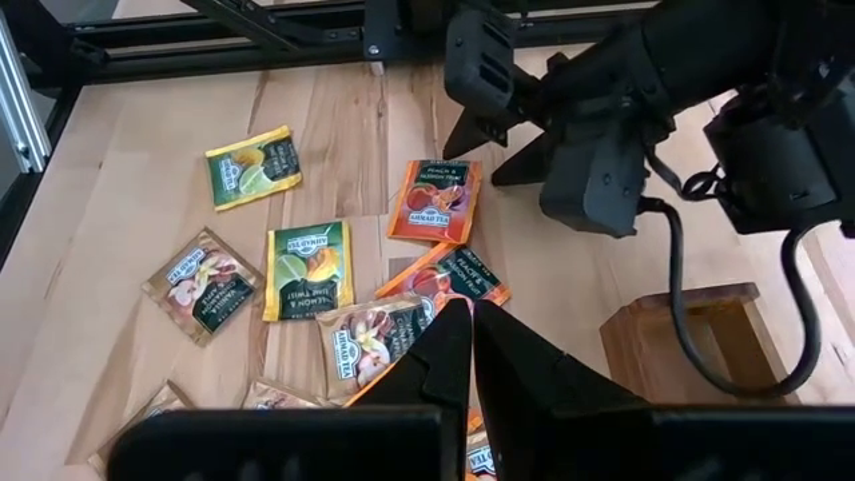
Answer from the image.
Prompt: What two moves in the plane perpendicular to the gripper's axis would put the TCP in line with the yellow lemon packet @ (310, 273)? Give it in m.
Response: 0.105 to the left, 0.082 down

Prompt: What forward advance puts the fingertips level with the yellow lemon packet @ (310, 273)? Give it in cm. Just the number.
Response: 20.0

